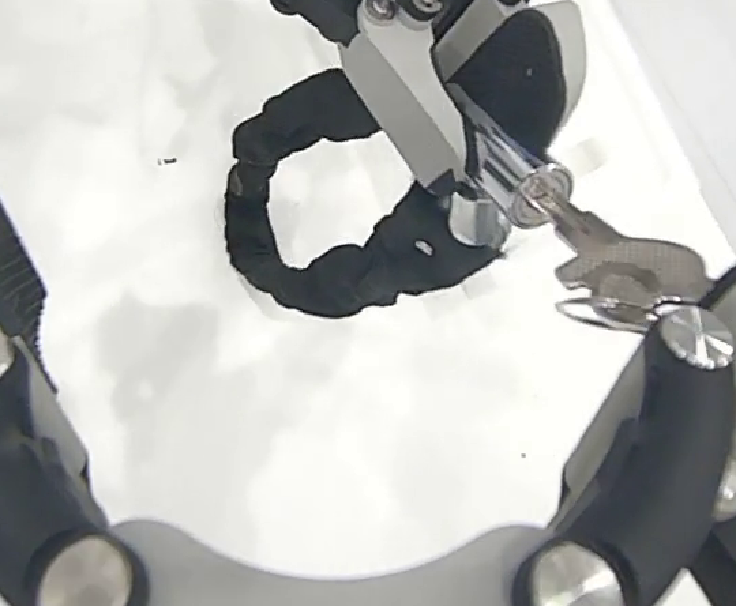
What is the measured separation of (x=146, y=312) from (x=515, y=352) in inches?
10.26

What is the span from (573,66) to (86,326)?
0.342 meters

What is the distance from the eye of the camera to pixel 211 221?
432mm

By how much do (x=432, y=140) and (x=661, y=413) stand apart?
108 millimetres

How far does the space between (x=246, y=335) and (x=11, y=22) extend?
259 mm

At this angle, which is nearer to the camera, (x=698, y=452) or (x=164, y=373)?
(x=698, y=452)

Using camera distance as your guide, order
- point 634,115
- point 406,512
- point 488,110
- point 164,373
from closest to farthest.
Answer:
point 488,110
point 164,373
point 406,512
point 634,115

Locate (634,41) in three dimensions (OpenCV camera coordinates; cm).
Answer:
(55.9, -53.9, 129.6)

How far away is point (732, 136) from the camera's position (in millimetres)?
1348

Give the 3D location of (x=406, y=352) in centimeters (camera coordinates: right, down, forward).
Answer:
(2.3, 3.3, 47.2)

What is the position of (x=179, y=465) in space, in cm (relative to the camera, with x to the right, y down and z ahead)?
(-11.8, 9.7, 42.3)

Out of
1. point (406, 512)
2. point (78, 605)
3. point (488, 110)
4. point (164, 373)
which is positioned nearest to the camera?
point (78, 605)

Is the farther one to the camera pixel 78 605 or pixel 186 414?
pixel 186 414

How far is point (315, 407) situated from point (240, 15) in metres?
0.279

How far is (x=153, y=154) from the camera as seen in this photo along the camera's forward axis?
42.1 cm

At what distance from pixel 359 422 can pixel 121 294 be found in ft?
0.574

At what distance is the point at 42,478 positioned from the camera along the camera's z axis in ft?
0.251

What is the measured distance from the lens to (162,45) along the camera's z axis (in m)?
0.425

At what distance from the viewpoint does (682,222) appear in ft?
1.790

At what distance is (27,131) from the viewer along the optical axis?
39.7 cm

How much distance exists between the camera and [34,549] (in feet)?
0.235

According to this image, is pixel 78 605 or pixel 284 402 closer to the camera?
pixel 78 605

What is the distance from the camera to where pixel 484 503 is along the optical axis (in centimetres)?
48.3
